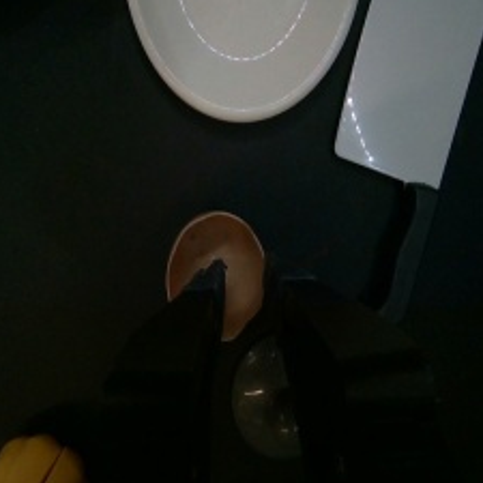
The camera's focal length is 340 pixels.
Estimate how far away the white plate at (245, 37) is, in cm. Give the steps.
Real span ~ 8.9 cm
Opposite edges: (142, 40), (342, 40)
Span in the image = 342 - 142 = 200 px
Distance from the camera = focal length * real span / span in the image = 340 * 8.9 / 200 = 15.1 cm
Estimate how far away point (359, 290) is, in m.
0.171
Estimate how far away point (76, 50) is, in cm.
15.9
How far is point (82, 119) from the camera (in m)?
0.163
